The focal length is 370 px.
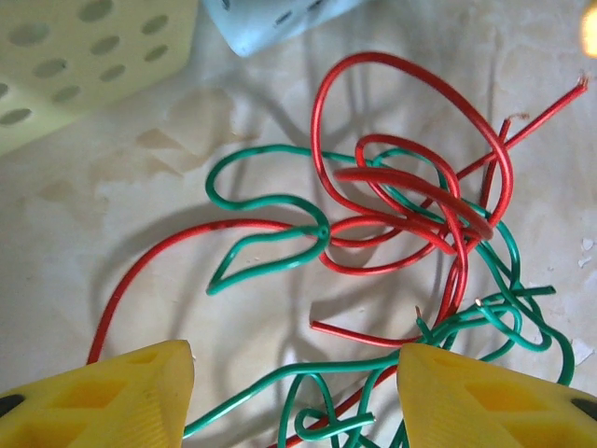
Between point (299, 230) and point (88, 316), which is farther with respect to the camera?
point (299, 230)

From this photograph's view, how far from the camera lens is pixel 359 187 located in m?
0.159

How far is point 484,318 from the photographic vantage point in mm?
160

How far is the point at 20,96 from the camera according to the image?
9.4 centimetres

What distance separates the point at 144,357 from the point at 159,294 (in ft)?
0.164

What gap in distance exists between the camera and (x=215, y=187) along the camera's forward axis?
14.0 centimetres

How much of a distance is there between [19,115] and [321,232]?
0.106m

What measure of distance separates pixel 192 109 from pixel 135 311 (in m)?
0.077

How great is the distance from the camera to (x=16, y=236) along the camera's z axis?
118 mm

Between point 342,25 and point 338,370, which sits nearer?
point 338,370

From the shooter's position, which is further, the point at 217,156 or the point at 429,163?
the point at 429,163

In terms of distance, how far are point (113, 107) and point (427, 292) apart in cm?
14.8

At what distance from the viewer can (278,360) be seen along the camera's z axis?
139mm

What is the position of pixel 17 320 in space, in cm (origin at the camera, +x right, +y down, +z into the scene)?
(-8.7, 3.0, 11.5)

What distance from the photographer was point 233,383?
0.133 m

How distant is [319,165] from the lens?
14.6cm

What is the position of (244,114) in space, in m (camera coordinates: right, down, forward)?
(-0.019, -0.045, 0.147)
